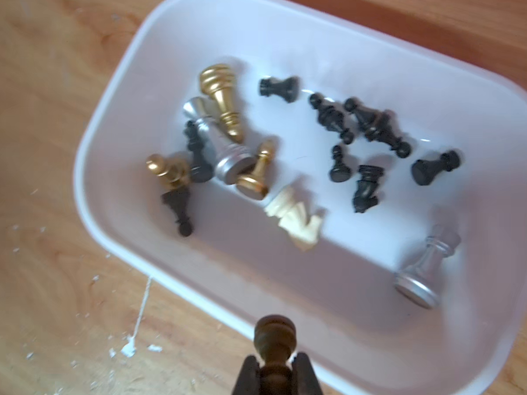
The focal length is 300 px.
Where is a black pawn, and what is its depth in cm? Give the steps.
Pixel: (425, 168)
Edge pixels: (412, 175), (460, 162)
Apparent size = sqrt((460 - 412)^2 + (175 - 162)^2) = 50 px
Actual size: about 3.2 cm
Depth = focal length * actual size / apparent size = 300 * 3.2 / 50 = 19.2 cm
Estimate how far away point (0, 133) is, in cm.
27.3
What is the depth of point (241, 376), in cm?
8.4
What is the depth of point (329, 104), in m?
0.224
